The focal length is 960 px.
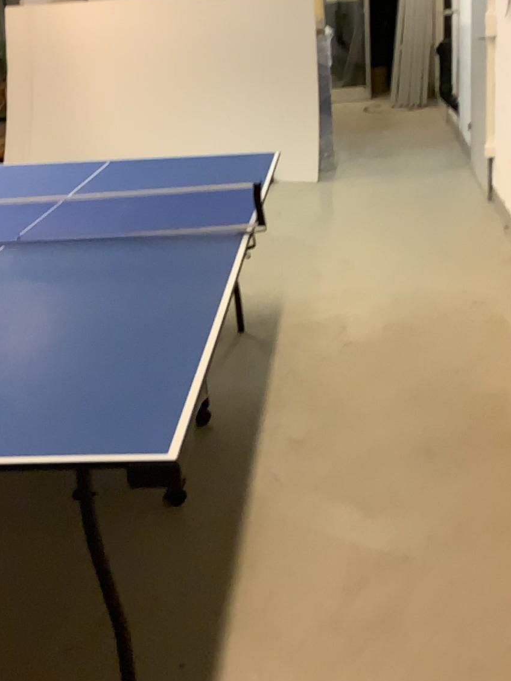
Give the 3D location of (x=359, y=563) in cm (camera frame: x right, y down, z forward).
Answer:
(27, 58, 258)

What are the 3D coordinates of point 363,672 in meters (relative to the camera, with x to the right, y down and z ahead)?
(0.24, 0.73, 2.21)

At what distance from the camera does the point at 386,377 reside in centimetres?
363

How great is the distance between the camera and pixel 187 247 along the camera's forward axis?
273 cm

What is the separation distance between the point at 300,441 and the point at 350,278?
5.32 ft

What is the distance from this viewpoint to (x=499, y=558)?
2.56m

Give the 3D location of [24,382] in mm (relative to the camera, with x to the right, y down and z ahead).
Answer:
(-463, 83, 1934)

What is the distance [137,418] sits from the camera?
174 cm

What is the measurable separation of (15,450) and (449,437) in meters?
1.81

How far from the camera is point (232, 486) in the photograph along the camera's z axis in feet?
9.79

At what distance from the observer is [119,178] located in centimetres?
314

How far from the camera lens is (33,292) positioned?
8.11 ft

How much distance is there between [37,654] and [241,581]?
0.53m

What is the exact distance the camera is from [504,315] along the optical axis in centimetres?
412

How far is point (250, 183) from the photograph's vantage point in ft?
10.0
